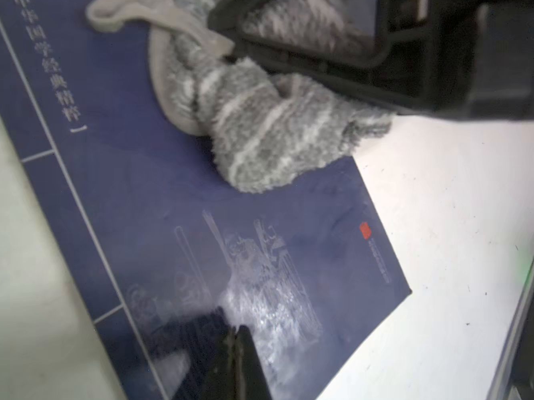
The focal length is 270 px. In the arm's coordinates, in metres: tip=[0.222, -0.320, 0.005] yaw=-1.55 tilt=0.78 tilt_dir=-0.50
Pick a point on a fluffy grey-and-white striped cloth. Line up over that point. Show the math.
Fluffy grey-and-white striped cloth: at (263, 129)
Where the gripper would land: (225, 330)
Gap right in the picture ~ 0.001 m
Gap up in the picture ~ 0.068 m
Picture right, in the arm's axes = (cos(yaw), sin(yaw)) = (cos(-1.55), sin(-1.55)) = (0.021, -1.000)
Picture up, in the arm's axes = (-sin(yaw), cos(yaw)) = (1.000, 0.021)
Move = gap right * picture right + gap up * picture up = 0.001 * (0.021, -1.000) + 0.068 * (1.000, 0.021) = (0.068, 0.000) m
Target = tip + move = (0.222, -0.320) + (0.068, 0.000) = (0.290, -0.320) m
Distance to move = sqrt(0.068**2 + 0.000**2) = 0.068 m
Lined up already (within 0.02 m)? 0.068 >= 0.02, so no
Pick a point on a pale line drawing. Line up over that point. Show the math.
Pale line drawing: at (250, 277)
Where the gripper would land: (225, 330)
Gap right in the picture ~ 0.010 m
Gap up in the picture ~ 0.019 m
Picture right, in the arm's axes = (cos(yaw), sin(yaw)) = (cos(-1.55), sin(-1.55)) = (0.021, -1.000)
Picture up, in the arm's axes = (-sin(yaw), cos(yaw)) = (1.000, 0.021)
Move = gap right * picture right + gap up * picture up = 0.010 * (0.021, -1.000) + 0.019 * (1.000, 0.021) = (0.019, -0.010) m
Target = tip + move = (0.222, -0.320) + (0.019, -0.010) = (0.241, -0.330) m
Distance to move = sqrt(0.019**2 + (-0.010)**2) = 0.021 m
Lined up already (within 0.02 m)? 0.021 >= 0.02, so no
